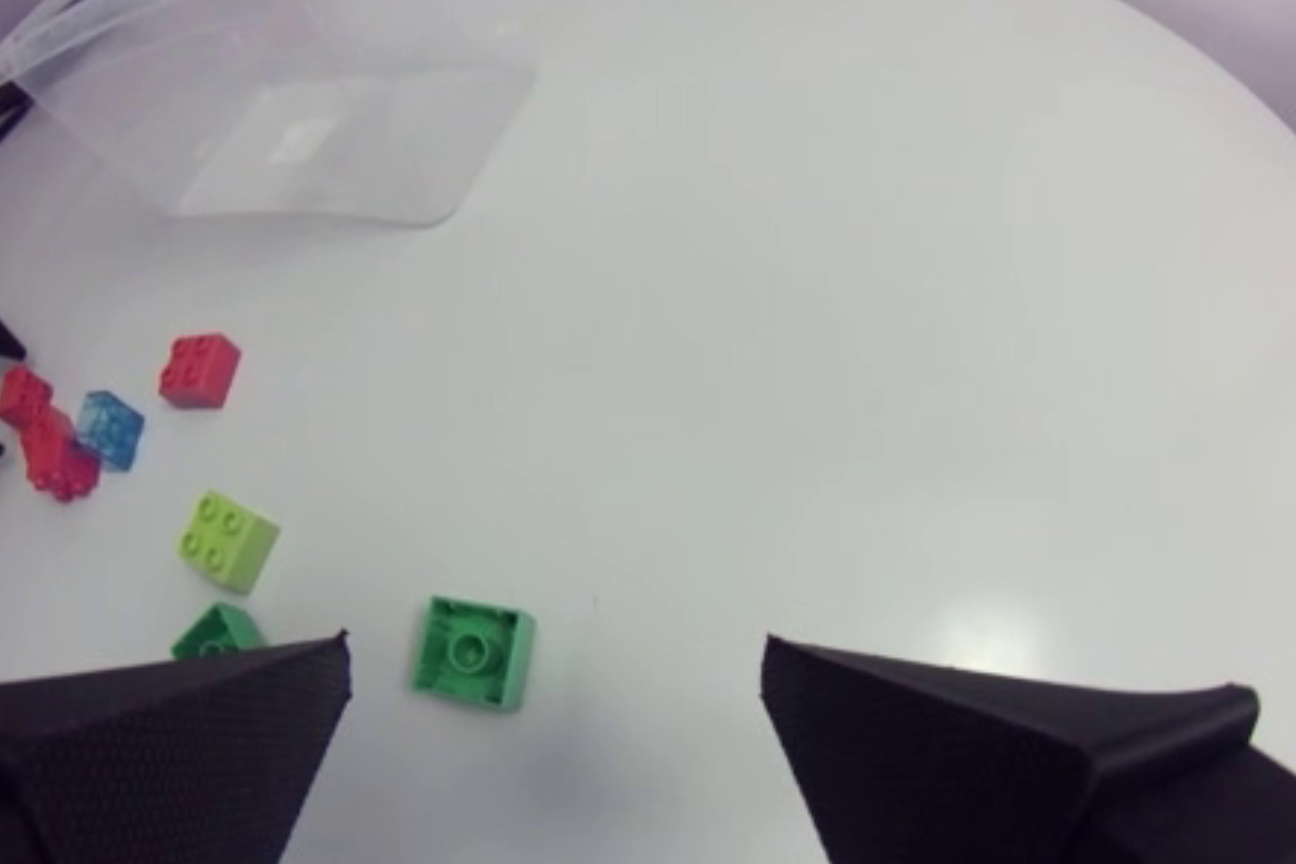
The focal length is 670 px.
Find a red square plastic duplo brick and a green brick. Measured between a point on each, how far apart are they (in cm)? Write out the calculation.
Red square plastic duplo brick: pixel (195, 380), depth ≈ 27.4 cm
Green brick: pixel (477, 636), depth ≈ 20.7 cm
Offset across the image ≈ 17.3 cm
Depth offset = 27.4 − 20.7 = 6.7 cm
Distance = √(offset across the image² + depth offset²) = √(17.3² + 6.7²) = 18.6 cm
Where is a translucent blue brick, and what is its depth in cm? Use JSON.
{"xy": [110, 424], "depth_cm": 27.6}
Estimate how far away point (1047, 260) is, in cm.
23.6
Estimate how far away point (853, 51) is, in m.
0.305
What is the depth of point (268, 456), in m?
0.273
